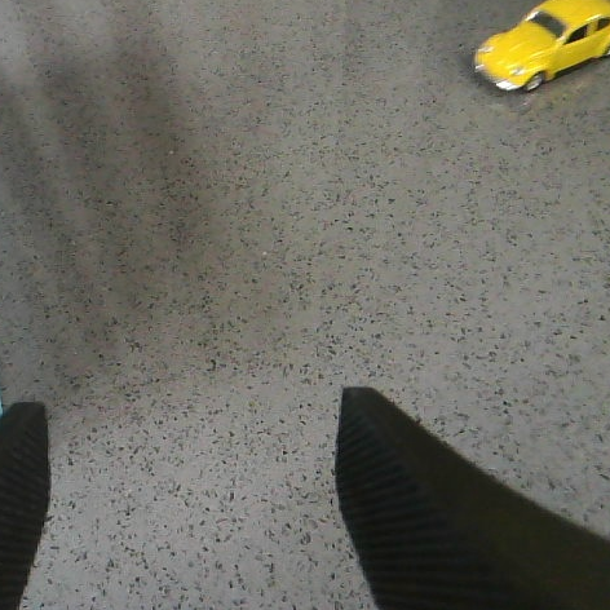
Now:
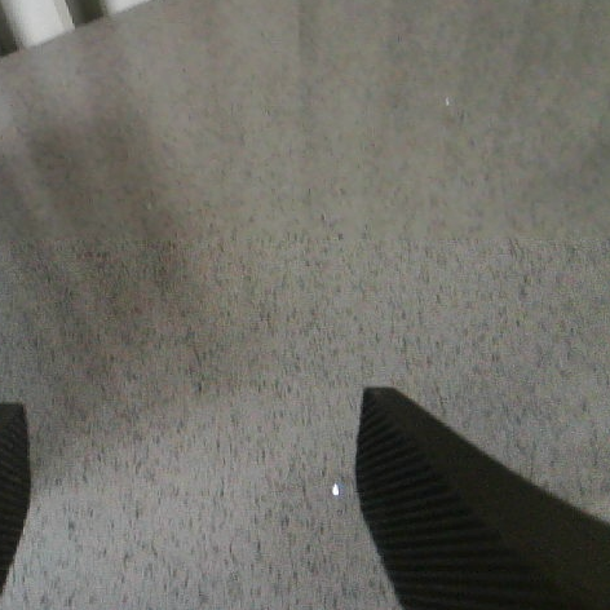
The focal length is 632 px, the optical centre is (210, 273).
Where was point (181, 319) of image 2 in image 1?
[198, 283]
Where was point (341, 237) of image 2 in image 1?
[392, 200]
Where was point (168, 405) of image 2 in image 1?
[175, 381]
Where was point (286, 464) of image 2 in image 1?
[311, 466]
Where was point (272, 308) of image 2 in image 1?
[305, 277]
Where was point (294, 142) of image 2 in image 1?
[342, 91]
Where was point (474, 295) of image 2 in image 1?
[552, 280]
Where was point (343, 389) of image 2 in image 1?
[385, 380]
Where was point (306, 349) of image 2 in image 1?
[344, 330]
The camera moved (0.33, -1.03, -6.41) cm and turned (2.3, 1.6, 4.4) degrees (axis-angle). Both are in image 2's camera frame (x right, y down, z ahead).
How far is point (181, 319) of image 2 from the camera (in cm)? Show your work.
Same point in image 1: (198, 283)
Lens distortion: small
Without the rotation = (198, 283) rotated by (-2.3, -1.6, -4.4) degrees = (182, 310)
Disparity in y = 310 - 319 = -9 px, too small to triangulate
Depth ≈ 43.8 cm
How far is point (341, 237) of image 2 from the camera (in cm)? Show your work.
Same point in image 1: (392, 200)
Lens distortion: small
Without the rotation = (392, 200) rotated by (-2.3, -1.6, -4.4) degrees = (367, 213)
Disparity in x = 367 - 341 = 26 px
Pixels from centre = 367 - 210 = 157 px
Depth = (focal length · move right - pixels from centre · move ahead) / disparity = (632 · 0.33 - 157 · (-6.41)) / 26 = (208.56 - (-1006.37)) / 26 = 1214.93 / 26 = 46.7 cm
